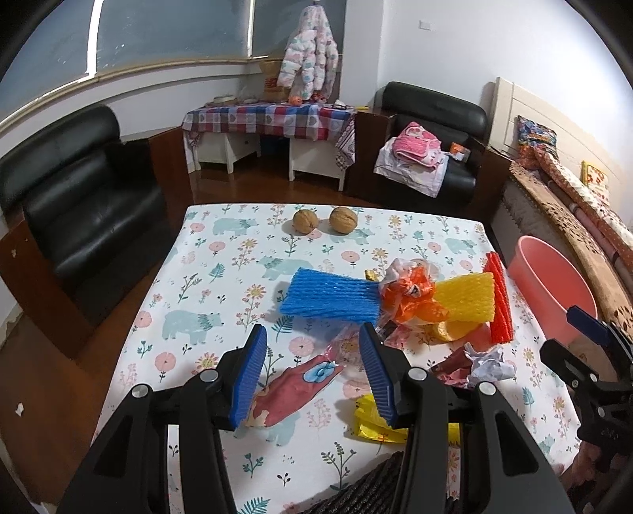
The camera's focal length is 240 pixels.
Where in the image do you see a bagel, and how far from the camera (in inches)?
This image doesn't seem to have a bagel in it.

Point to any table, then give the depth in inches.
<222, 285>, 10.2 inches

